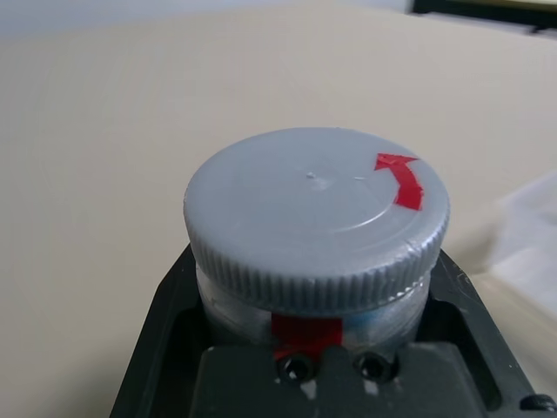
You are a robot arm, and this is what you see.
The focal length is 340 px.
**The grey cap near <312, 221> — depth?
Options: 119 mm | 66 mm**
66 mm

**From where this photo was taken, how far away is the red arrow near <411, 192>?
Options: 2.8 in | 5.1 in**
2.8 in

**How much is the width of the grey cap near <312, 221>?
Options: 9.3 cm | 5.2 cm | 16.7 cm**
5.2 cm

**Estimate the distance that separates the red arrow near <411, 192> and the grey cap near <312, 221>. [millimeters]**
23 mm

